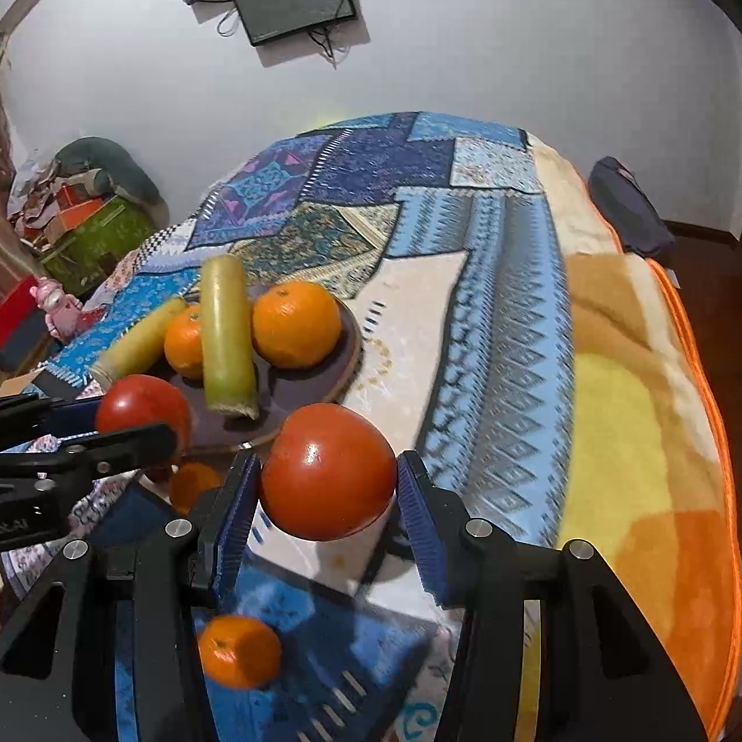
Prompt: Versus the brown plate at pixel (285, 390), is the tomato at pixel (330, 469) closer or farther in camera depth?
Response: Closer

Prompt: Is the tomato at pixel (330, 469) narrow enough to fit in a gripper that opens to 9.4 cm?
Response: Yes

